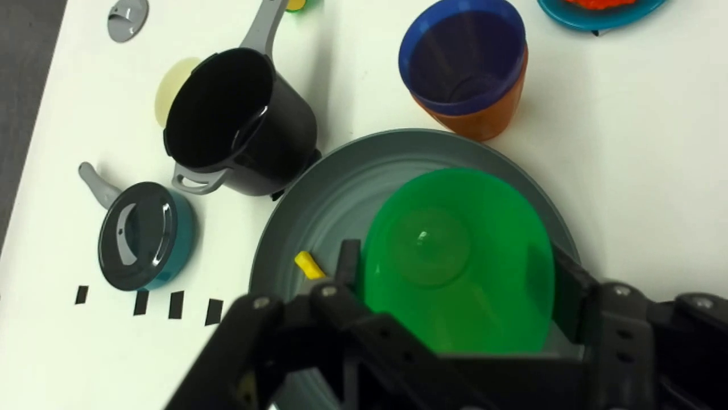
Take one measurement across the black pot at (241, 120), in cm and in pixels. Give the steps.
True size ≈ 11.7 cm
Edges: (167, 117), (295, 91)
Apparent size = √((295 − 167)² + (117 − 91)²) = 131 px
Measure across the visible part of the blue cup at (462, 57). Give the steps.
True size ≈ 7.9 cm
Edges: (398, 57), (523, 57)
Apparent size = 523 − 398 = 125 px
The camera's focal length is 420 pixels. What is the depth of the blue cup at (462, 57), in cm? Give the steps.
Distance from the camera = focal length × true size / apparent size = 420 × 7.9 / 125 = 26.5 cm
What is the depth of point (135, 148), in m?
0.490
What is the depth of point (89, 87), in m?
0.555
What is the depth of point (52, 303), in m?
0.490
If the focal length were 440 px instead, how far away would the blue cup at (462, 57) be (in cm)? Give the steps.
Distance from the camera = focal length × true size / apparent size = 440 × 7.9 / 125 = 27.8 cm
